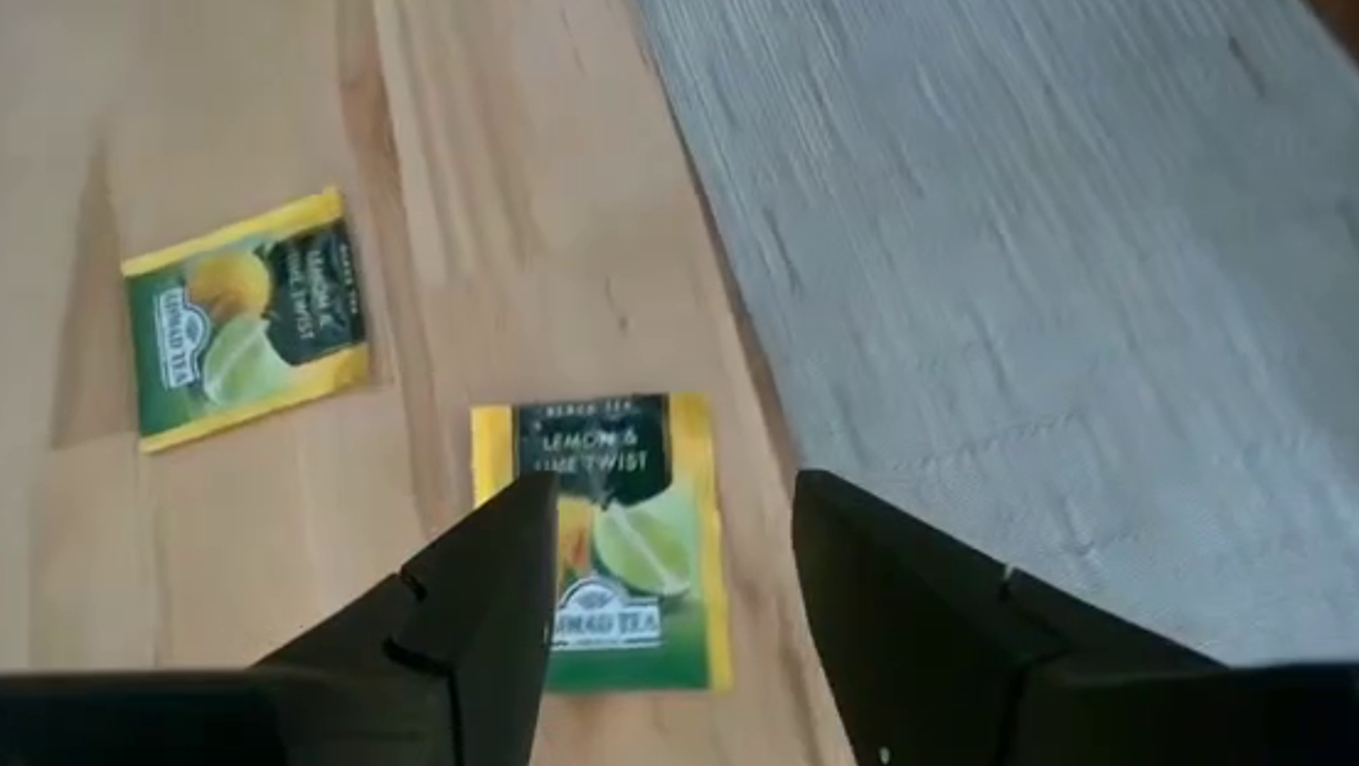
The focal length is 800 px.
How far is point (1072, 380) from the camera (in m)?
0.201
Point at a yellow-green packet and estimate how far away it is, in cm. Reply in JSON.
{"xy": [244, 304], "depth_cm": 24.4}
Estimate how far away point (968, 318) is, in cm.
20.9
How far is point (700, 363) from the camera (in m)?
0.217
